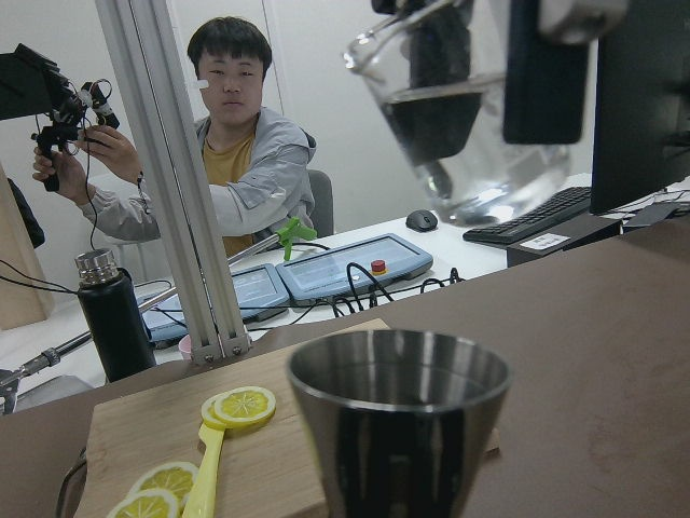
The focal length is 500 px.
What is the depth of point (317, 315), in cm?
89.2
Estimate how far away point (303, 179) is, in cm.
133.2
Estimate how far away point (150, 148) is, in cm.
51.3
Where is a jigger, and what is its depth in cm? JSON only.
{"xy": [384, 441], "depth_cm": 16.4}
